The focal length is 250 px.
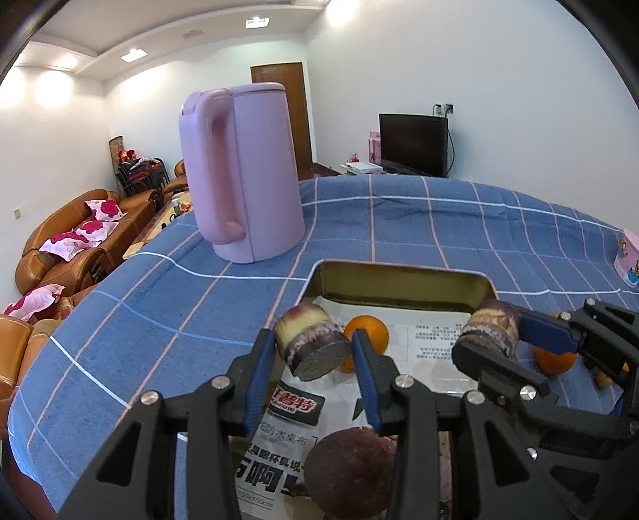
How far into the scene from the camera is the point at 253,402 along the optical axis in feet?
0.247

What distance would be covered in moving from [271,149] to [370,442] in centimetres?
27.6

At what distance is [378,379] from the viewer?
0.080 meters

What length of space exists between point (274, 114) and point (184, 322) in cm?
24.2

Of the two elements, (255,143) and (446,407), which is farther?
(255,143)

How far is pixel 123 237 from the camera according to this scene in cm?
172.0

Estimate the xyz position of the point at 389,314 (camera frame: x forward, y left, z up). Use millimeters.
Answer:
(206, -68, -36)

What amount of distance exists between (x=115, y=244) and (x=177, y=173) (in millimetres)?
1970

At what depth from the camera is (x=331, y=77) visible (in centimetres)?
253.4

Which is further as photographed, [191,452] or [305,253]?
[305,253]

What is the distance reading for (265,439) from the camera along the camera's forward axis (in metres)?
0.120

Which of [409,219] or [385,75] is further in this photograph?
[385,75]

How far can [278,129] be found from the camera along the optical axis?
0.245m

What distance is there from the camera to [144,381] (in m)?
0.156

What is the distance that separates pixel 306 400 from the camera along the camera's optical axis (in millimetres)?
146

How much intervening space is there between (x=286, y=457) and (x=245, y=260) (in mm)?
232

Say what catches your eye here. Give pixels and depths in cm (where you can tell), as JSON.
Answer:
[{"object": "paper-lined gold tray", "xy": [399, 282], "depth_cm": 19.7}, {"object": "round brown fruit", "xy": [352, 468], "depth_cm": 7.5}, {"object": "small printed box", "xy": [627, 260]}, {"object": "tall pink kettle", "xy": [240, 172], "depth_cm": 23.8}, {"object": "blue checked tablecloth", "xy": [439, 224], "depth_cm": 31.7}, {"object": "orange", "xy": [370, 332]}]

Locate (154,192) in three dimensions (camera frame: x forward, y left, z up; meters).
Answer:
(2.690, 2.152, 1.099)
